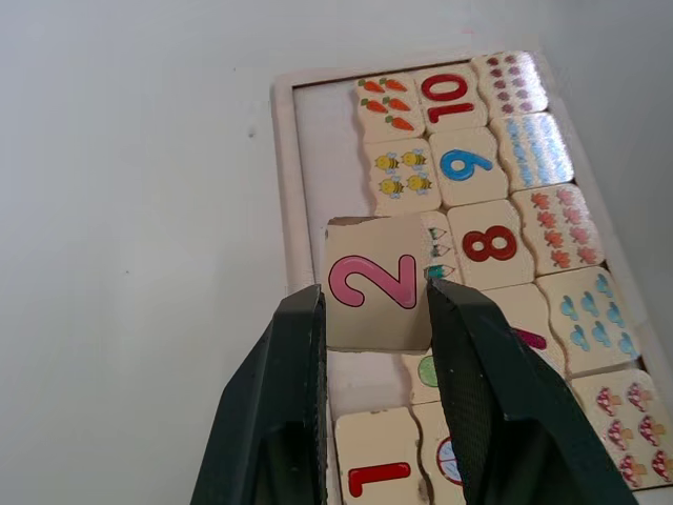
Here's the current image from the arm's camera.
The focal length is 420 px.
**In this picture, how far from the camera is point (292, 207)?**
176 millimeters

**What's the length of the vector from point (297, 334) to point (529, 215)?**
127 millimeters

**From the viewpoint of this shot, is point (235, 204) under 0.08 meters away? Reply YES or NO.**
NO

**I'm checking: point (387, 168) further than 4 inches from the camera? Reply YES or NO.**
YES

